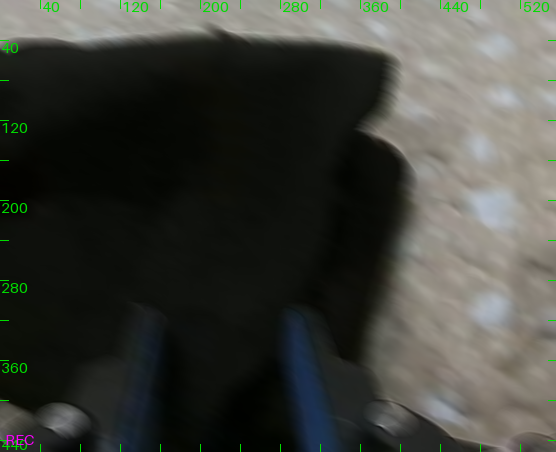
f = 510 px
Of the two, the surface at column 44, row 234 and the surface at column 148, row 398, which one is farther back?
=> the surface at column 44, row 234
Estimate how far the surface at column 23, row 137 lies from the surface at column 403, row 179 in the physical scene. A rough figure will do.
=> 139 mm
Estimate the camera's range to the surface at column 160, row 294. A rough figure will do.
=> 148 mm
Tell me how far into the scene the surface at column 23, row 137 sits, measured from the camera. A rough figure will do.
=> 169 mm
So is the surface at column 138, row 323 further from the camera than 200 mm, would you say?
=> no
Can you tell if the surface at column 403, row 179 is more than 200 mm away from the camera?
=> no
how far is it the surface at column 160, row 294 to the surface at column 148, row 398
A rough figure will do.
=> 57 mm
